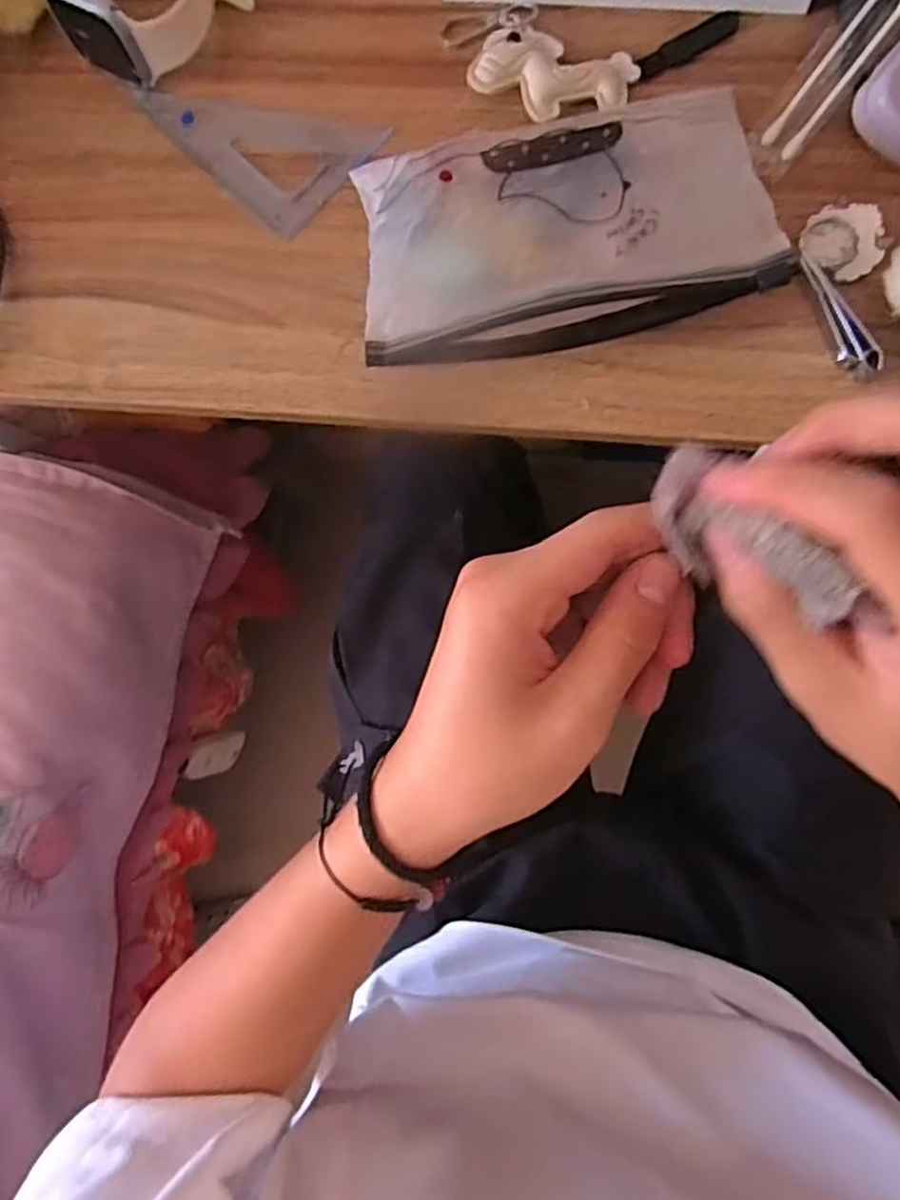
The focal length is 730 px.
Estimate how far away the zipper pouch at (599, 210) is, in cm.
30.3
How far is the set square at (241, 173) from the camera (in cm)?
34.5
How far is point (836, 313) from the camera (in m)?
0.287
